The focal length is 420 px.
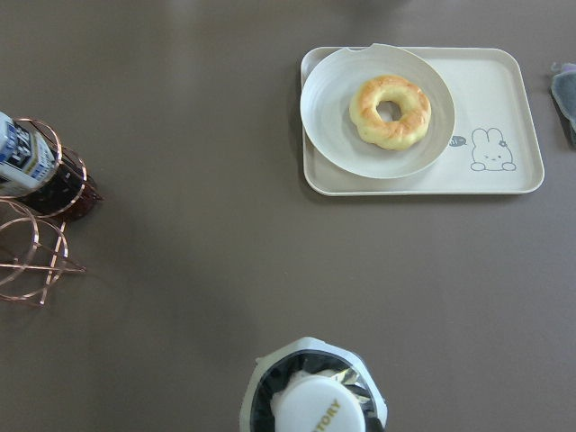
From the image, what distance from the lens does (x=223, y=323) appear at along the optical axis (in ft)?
1.448

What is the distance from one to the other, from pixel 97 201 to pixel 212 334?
202mm

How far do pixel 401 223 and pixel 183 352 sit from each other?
0.278 meters

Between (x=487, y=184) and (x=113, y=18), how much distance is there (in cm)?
52.7

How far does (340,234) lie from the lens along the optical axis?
476mm

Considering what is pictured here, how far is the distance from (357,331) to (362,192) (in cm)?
15.8

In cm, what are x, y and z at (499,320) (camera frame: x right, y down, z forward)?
(22.9, 11.1, 45.2)

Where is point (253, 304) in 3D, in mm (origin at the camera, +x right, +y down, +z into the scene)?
(-38, 92, 448)

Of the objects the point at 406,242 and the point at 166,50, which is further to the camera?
the point at 166,50

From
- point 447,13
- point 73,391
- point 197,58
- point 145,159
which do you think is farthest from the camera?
point 447,13

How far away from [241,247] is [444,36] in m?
0.397

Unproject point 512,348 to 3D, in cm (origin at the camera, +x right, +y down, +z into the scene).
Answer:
(23.8, 13.8, 44.3)

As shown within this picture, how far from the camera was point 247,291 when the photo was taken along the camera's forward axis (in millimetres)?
453

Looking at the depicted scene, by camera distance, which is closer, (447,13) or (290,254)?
(290,254)

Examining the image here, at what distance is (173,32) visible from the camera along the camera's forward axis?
55.5cm

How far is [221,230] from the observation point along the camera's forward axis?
47.3 centimetres

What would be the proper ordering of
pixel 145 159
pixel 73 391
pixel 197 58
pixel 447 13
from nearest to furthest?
pixel 73 391
pixel 145 159
pixel 197 58
pixel 447 13

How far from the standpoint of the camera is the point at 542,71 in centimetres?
55.4

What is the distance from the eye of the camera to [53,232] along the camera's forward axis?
46.6cm

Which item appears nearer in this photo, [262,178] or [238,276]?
[238,276]

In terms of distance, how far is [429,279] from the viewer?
0.463m

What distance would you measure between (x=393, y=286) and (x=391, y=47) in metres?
0.304

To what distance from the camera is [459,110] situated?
1.746 ft
